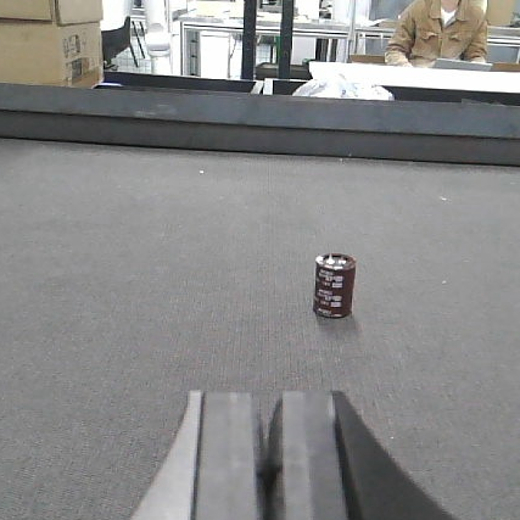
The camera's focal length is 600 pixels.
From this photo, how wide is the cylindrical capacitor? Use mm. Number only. 29
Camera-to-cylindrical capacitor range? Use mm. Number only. 444
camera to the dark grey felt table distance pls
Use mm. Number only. 504
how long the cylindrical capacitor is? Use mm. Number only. 49
